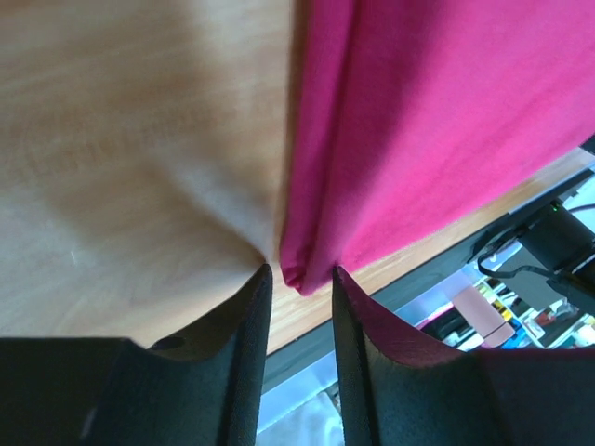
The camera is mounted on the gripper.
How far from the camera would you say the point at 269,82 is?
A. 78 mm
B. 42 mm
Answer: A
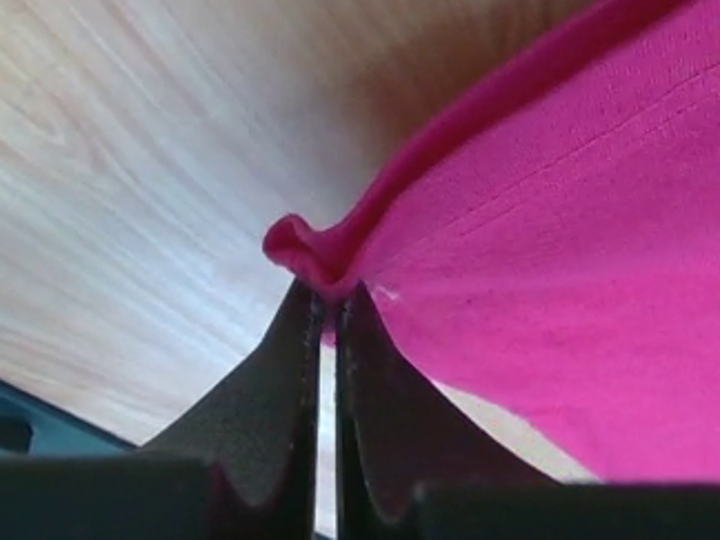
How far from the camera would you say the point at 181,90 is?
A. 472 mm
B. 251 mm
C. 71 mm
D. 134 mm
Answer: D
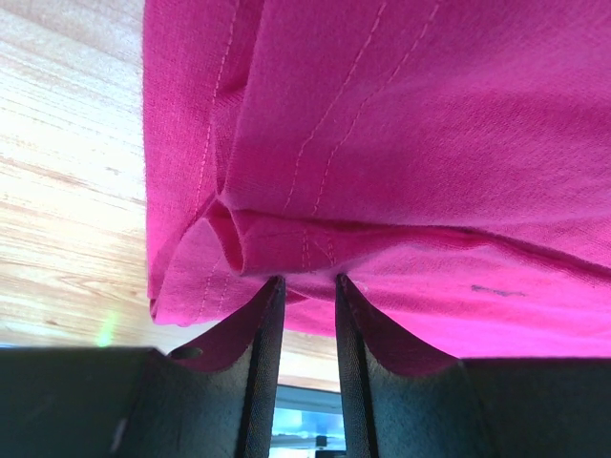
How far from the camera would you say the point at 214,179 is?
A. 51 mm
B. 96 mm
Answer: B
